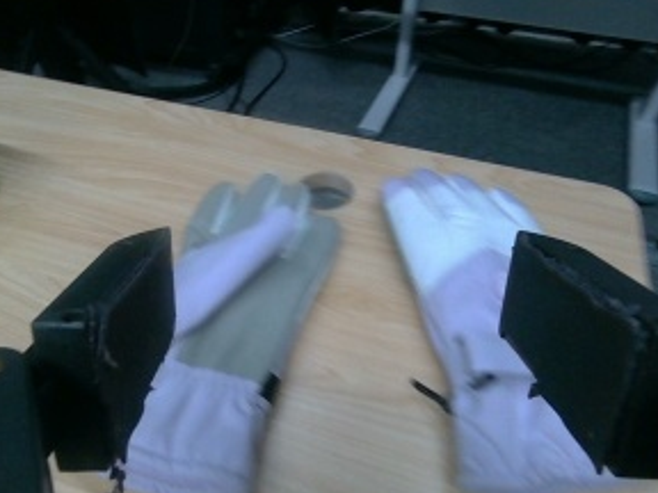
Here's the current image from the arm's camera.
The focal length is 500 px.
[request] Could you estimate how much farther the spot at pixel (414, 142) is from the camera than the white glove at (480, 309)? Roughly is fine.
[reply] It's 1195 millimeters deeper.
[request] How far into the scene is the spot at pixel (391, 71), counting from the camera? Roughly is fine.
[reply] Looks like 1799 millimeters.
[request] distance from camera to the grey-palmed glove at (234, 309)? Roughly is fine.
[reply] It's 313 millimeters away.
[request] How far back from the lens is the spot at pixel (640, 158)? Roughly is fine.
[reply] The spot at pixel (640, 158) sits about 1408 millimeters away.
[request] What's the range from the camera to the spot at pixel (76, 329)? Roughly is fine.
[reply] Maybe 63 millimeters.
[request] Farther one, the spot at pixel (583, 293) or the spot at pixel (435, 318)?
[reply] It would be the spot at pixel (435, 318).
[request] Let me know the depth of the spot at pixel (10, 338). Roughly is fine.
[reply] 321 millimeters or so.
